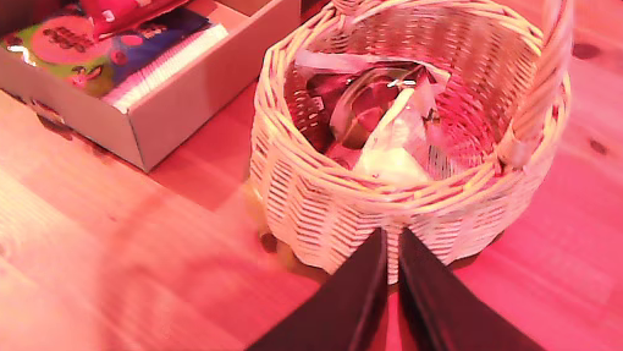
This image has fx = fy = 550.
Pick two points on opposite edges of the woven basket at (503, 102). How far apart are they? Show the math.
True span ≈ 18.2 cm
Edge pixels: (327, 5), (554, 151)
Span in the image = √((554 − 327)² + (151 − 5)²) = 270 px
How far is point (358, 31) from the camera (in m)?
0.404
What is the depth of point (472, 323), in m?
0.087
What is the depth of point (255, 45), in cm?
47.3
